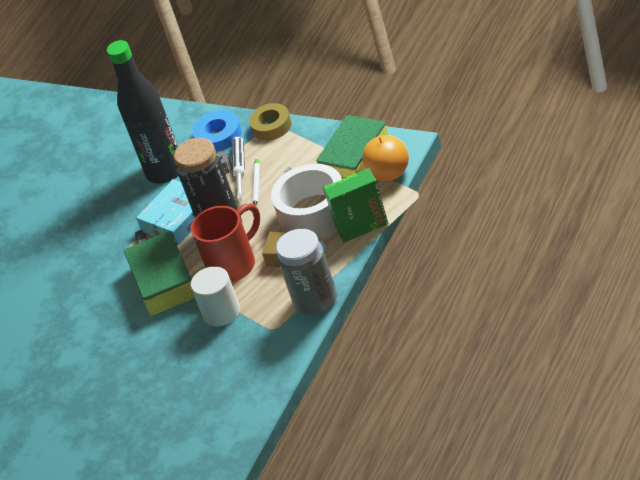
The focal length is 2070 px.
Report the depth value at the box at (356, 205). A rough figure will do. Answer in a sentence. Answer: Along the camera's viewing axis, the box at (356, 205) is 2.8 m out.
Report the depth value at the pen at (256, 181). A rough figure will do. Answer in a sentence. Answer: Along the camera's viewing axis, the pen at (256, 181) is 2.9 m out.
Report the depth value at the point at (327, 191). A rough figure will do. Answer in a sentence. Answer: Along the camera's viewing axis, the point at (327, 191) is 2.7 m out.
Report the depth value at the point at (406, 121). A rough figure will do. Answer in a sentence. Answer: Along the camera's viewing axis, the point at (406, 121) is 4.0 m out.
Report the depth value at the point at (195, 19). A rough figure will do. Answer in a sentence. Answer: Along the camera's viewing axis, the point at (195, 19) is 4.4 m out.
